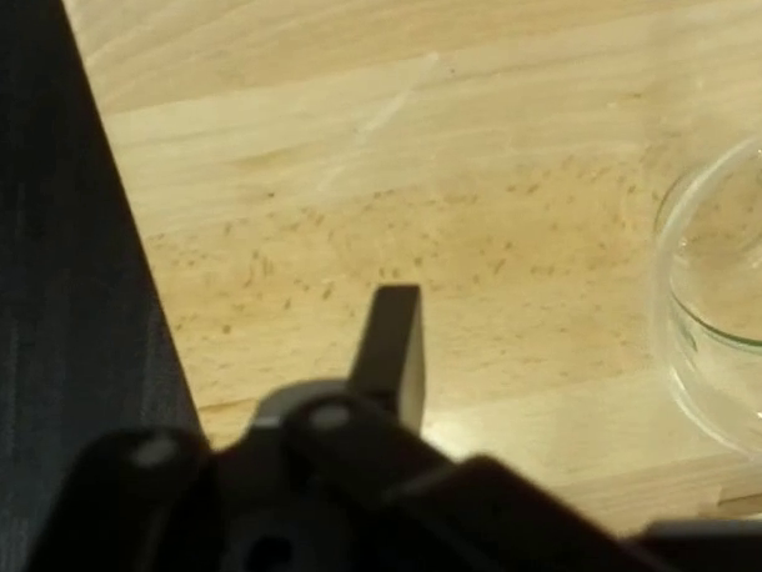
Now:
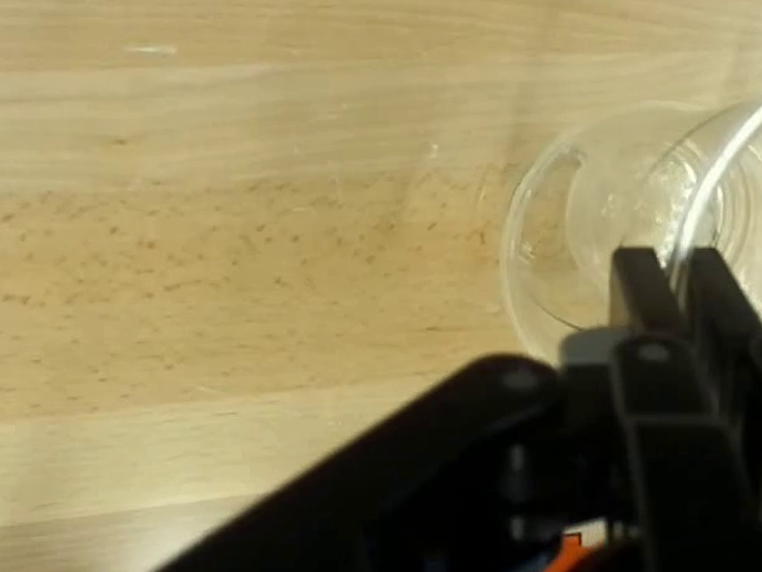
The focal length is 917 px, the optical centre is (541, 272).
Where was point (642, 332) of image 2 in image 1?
on the gripper
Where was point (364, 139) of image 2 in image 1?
out of view
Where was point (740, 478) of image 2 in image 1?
on the gripper
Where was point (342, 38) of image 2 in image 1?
out of view
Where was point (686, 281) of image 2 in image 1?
on the gripper
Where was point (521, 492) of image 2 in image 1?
on the gripper
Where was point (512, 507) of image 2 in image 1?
on the gripper
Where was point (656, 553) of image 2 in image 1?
on the gripper
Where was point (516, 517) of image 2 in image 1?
on the gripper
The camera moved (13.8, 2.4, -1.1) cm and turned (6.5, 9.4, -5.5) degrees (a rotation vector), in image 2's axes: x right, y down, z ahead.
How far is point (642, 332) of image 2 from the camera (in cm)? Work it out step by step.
Same point in image 1: it moves with the camera, so can't triangulate
Depth by eye ≈ 13.0 cm
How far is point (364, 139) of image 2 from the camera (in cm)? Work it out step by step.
Same point in image 1: out of view, so can't triangulate
Depth by eye ≈ 34.9 cm
